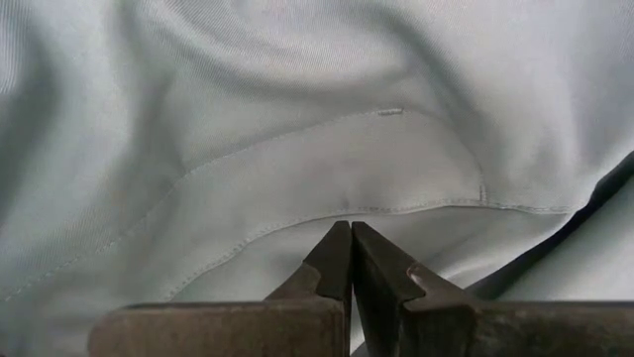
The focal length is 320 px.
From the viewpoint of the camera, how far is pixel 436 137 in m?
0.128

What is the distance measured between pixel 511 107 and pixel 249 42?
9.8cm

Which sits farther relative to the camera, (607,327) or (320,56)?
(320,56)

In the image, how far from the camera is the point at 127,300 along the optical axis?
0.434 feet

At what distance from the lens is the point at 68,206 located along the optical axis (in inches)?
4.66

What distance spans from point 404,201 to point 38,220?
0.139 metres

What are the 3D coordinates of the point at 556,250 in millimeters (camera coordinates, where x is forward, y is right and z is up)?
(143, 107, -31)

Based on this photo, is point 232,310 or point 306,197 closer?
point 232,310

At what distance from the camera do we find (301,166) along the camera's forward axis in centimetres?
12.7

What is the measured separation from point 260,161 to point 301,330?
0.097m

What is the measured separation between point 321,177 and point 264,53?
5.0cm

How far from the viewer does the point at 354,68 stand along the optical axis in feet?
0.377

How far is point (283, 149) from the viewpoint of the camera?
0.415 feet

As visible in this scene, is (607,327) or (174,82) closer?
(607,327)

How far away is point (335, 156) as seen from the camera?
0.416ft

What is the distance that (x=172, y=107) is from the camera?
0.388 ft

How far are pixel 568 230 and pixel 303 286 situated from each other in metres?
0.139

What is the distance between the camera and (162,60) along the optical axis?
0.371 ft

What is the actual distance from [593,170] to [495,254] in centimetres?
5.0

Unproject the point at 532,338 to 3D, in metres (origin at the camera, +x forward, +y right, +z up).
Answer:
(0.036, 0.024, -0.018)

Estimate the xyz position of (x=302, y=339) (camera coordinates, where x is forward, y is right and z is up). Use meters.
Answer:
(0.036, -0.002, -0.018)
